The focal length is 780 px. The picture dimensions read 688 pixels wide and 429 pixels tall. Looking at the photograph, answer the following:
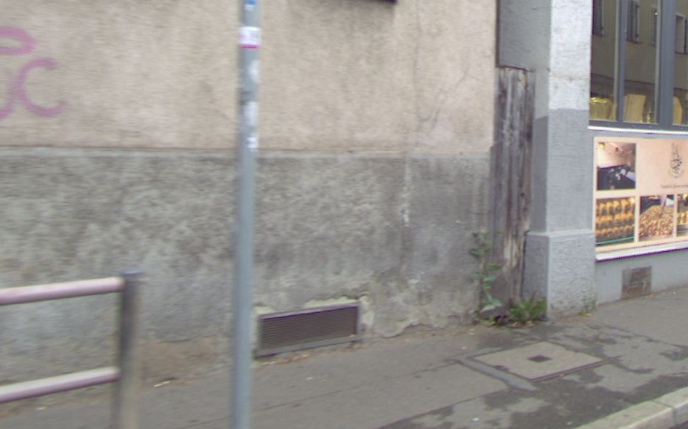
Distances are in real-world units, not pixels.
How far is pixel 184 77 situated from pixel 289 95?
2.24 feet

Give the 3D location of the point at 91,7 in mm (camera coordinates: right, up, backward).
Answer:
(-1292, 1027, -4041)

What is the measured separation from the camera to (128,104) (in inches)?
166

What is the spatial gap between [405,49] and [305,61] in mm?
810

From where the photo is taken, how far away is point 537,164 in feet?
20.5

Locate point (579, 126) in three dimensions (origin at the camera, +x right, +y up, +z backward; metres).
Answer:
(1.96, 0.70, -6.34)

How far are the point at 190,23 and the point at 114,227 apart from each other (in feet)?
3.78

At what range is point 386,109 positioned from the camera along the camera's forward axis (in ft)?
17.1

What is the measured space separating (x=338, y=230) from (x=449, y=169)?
1021mm

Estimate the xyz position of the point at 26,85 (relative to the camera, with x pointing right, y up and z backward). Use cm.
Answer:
(-155, 61, -391)

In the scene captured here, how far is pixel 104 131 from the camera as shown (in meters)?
4.14

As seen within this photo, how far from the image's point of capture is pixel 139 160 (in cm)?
425

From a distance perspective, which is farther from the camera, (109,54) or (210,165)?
(210,165)

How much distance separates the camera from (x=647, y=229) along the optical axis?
23.8ft

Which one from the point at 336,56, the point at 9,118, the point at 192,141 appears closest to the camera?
the point at 9,118

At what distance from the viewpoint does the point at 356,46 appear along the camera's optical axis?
503 centimetres

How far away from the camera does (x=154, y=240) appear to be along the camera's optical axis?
431 centimetres

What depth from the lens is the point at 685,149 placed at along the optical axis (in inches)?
301

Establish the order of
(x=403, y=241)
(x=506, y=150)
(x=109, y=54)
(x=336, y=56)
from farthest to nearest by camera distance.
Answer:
(x=506, y=150) → (x=403, y=241) → (x=336, y=56) → (x=109, y=54)

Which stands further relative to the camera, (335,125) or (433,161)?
(433,161)

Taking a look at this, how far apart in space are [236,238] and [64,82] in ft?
4.13

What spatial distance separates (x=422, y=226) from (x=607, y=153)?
233 centimetres

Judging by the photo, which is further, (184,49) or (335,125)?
(335,125)
